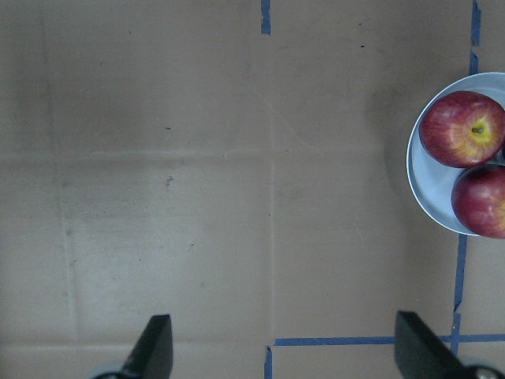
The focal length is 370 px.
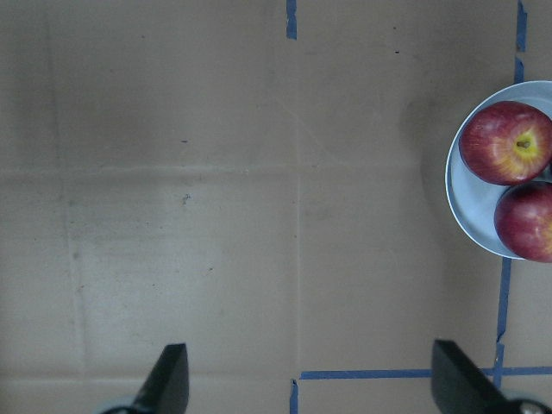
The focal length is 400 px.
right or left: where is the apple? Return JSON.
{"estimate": "right"}
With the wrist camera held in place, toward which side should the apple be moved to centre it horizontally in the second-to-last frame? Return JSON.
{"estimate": "left"}
